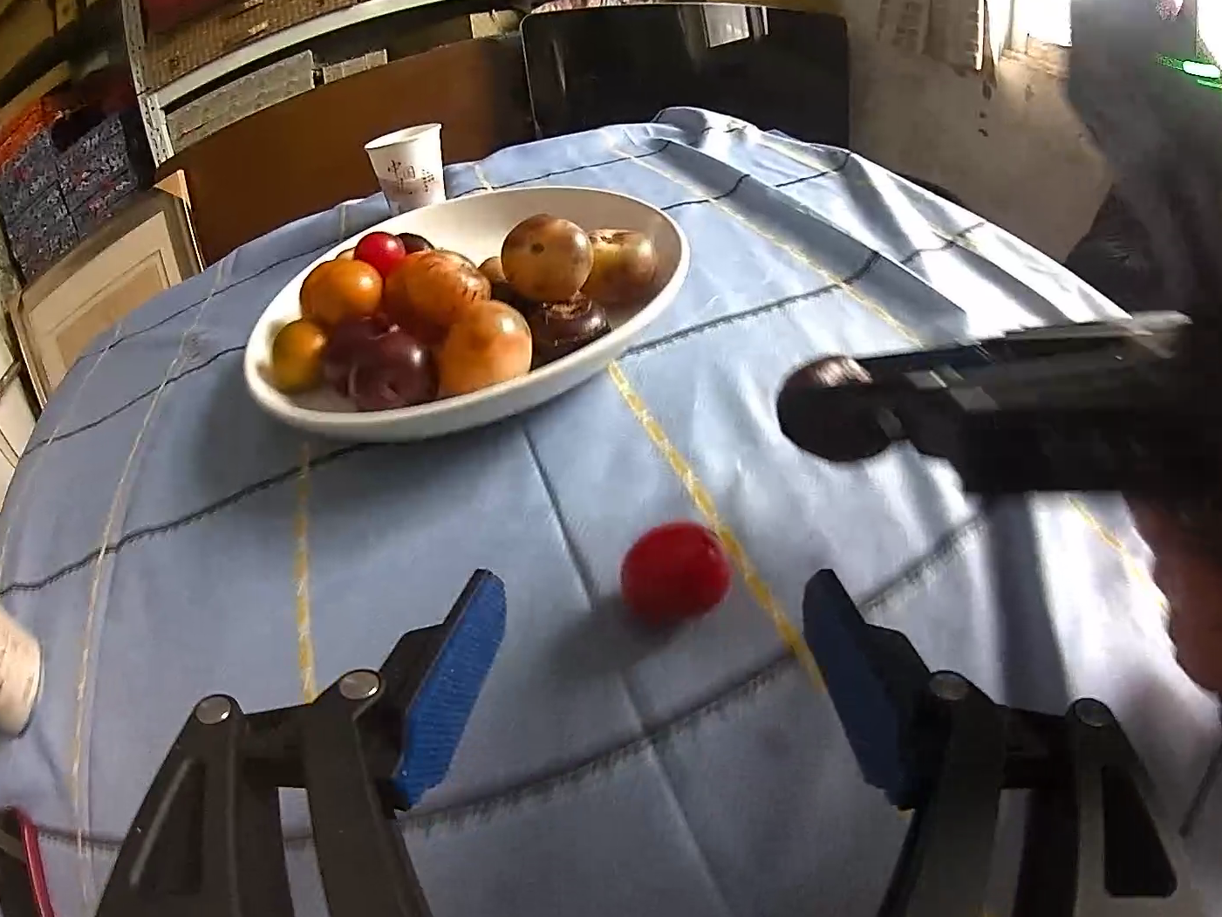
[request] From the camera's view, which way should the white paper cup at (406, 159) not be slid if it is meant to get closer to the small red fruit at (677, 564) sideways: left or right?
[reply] Left.
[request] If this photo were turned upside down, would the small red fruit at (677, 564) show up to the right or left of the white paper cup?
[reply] Left.
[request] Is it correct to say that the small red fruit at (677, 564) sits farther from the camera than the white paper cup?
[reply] No.
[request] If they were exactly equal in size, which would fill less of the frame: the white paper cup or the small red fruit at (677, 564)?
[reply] The white paper cup.
